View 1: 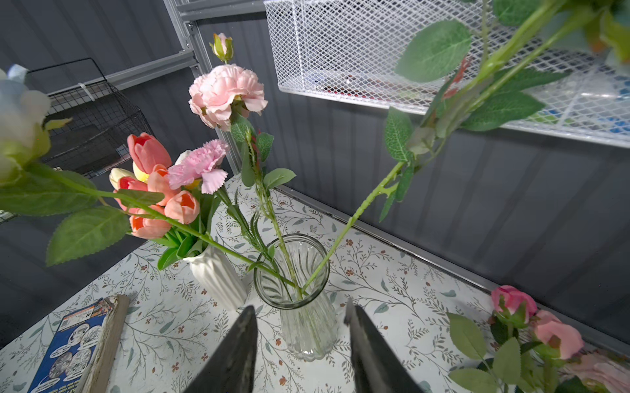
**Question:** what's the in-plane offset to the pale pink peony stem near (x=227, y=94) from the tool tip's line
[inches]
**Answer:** 3.6 to the left, 2.7 up

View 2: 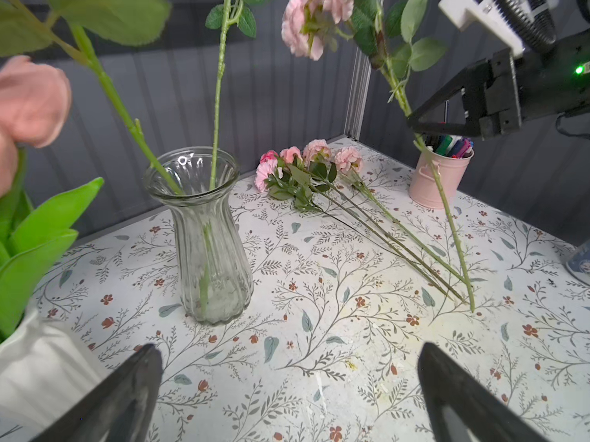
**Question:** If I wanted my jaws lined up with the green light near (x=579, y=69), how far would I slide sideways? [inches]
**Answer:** 8.7 to the right

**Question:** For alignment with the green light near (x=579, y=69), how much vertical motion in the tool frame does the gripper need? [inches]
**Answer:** 3.4 up

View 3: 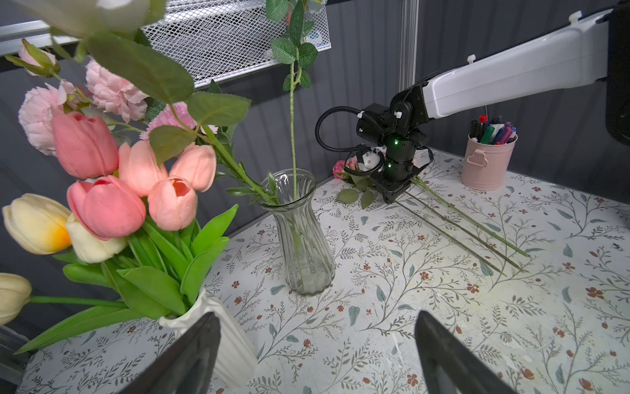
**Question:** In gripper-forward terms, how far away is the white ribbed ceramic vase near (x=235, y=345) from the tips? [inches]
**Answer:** 4.7

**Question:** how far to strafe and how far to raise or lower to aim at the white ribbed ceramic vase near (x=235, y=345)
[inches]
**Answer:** 4.2 to the left, 8.4 down

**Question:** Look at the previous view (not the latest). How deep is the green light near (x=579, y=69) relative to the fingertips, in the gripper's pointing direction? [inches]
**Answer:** 6.2

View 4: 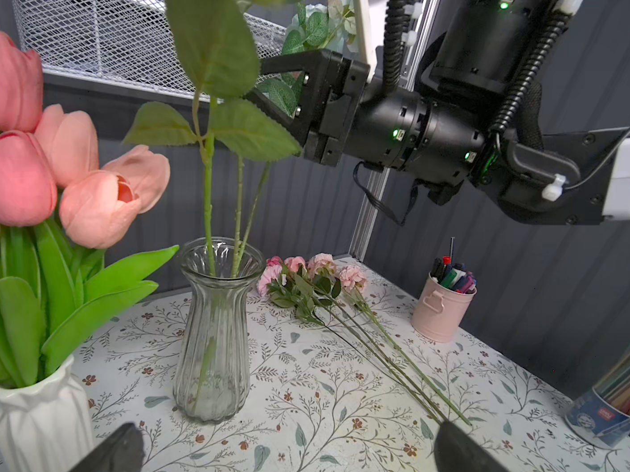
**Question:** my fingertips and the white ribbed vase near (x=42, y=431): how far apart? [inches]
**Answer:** 8.6

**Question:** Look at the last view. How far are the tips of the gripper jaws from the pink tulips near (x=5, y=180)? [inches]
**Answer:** 6.3

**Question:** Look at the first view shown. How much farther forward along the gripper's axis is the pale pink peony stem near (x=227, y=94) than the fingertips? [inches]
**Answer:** 8.2

